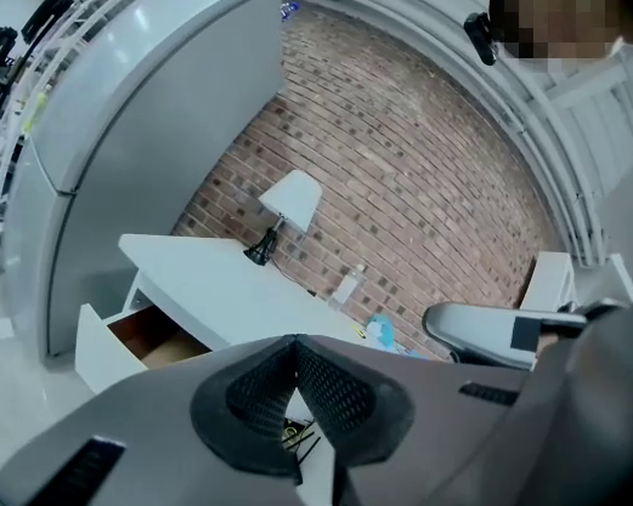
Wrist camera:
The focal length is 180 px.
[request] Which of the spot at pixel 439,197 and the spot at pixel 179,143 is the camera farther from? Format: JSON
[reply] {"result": "spot at pixel 439,197"}
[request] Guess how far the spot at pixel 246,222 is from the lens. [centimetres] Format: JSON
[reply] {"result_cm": 77.2}
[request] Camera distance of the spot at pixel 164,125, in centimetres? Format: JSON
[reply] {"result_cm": 33.2}
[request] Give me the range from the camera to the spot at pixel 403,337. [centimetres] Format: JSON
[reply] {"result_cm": 90.0}
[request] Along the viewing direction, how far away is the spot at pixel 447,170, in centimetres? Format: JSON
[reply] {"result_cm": 87.6}
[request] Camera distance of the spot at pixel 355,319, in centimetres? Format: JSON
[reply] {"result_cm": 85.9}
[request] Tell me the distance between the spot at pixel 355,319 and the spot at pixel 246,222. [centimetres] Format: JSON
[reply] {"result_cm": 68.3}
